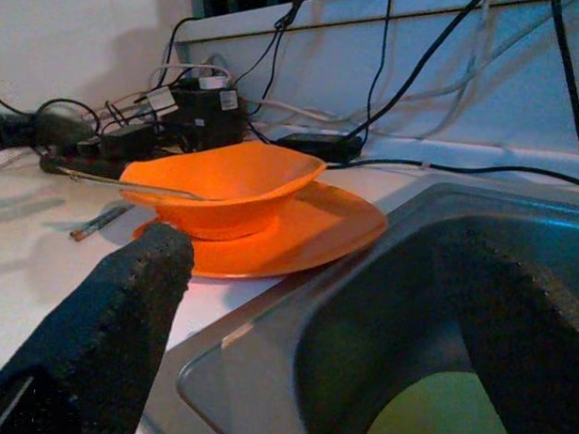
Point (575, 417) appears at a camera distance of 6.1 cm.
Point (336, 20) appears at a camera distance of 52.0 cm.
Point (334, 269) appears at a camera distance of 30.2 cm.
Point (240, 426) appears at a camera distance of 17.8 cm.
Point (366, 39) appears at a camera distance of 50.2 cm.
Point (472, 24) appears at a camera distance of 40.9 cm.
